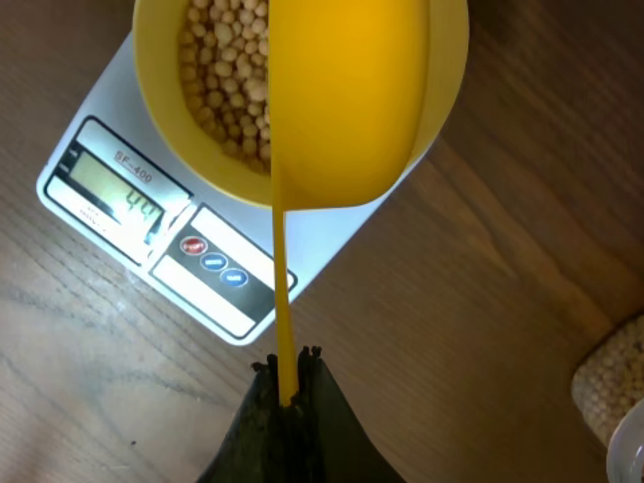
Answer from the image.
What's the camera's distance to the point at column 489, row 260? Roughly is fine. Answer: 27 cm
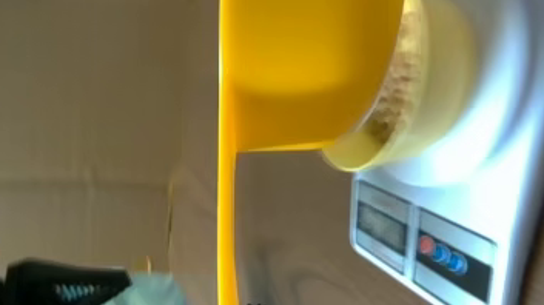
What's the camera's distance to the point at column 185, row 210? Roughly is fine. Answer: 99 cm
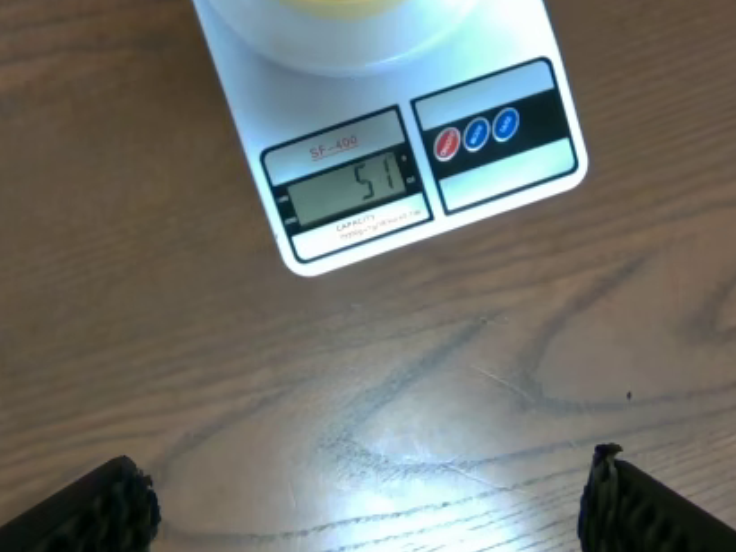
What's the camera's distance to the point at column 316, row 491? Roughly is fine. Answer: 29 cm
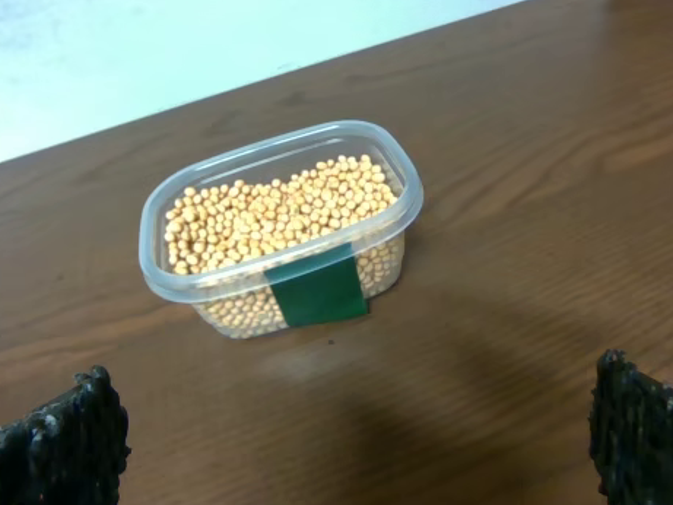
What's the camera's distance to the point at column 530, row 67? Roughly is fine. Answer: 47 cm
